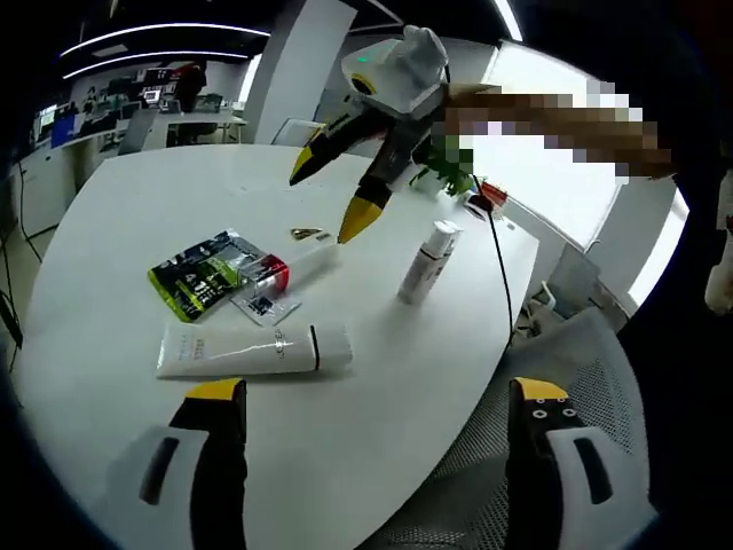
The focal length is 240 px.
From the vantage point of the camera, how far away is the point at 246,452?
0.428 feet

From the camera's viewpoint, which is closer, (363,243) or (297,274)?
(297,274)

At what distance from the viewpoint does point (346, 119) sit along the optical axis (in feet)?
0.713

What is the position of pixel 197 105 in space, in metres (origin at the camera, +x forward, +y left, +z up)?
(2.107, 2.475, 2.383)

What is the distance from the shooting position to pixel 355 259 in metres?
0.404

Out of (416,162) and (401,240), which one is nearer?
(416,162)

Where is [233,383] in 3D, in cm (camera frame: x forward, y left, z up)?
(9.4, 6.7, -5.2)

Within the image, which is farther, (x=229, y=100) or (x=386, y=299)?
(x=229, y=100)

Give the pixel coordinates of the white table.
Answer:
(138,195)

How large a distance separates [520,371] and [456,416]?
0.422ft

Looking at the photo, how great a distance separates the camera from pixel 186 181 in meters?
0.430

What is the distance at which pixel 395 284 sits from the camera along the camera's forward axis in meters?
0.383

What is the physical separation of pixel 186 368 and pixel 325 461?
142 mm

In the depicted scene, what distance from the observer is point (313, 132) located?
127.0cm

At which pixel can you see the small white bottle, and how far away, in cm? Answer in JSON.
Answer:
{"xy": [427, 261], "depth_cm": 31.3}

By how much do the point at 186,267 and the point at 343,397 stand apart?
25.0cm

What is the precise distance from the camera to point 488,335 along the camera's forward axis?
359 millimetres

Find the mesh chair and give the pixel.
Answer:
[573, 367]

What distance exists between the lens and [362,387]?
0.721 ft

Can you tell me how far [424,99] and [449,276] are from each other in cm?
36.7

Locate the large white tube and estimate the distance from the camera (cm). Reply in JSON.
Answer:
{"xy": [252, 347], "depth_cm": 18.6}
